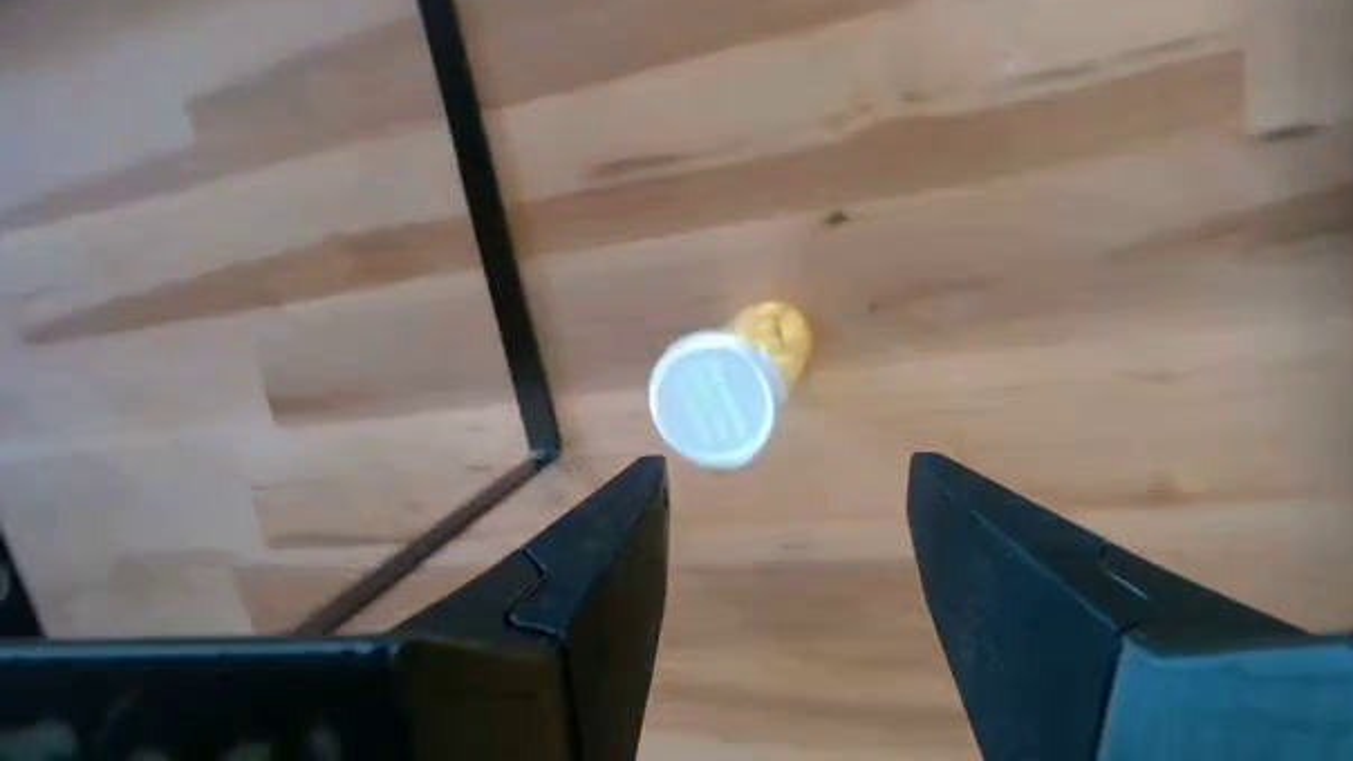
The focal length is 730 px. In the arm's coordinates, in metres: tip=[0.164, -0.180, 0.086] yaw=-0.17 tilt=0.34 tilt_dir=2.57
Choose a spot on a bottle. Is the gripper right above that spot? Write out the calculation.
Bottle: at (717, 399)
Where the gripper would land: (881, 349)
Gap right in the image ~ -0.026 m
Gap up in the image ~ 0.002 m
Image right, in the arm's axes = (cos(yaw), sin(yaw)) = (cos(-0.17), sin(-0.17)) = (0.986, -0.169)
Image up, in the arm's axes = (-sin(yaw), cos(yaw)) = (0.169, 0.986)
Move = gap right * image right + gap up * image up = -0.026 * (0.986, -0.169) + 0.002 * (0.169, 0.986) = (-0.025, 0.006) m
New position = tip + move = (0.164, -0.180) + (-0.025, 0.006) = (0.139, -0.174) m
Length of the move = sqrt((-0.025)**2 + 0.006**2) = 0.026 m
Lined up (within 0.02 m)? 0.026 >= 0.02, so no
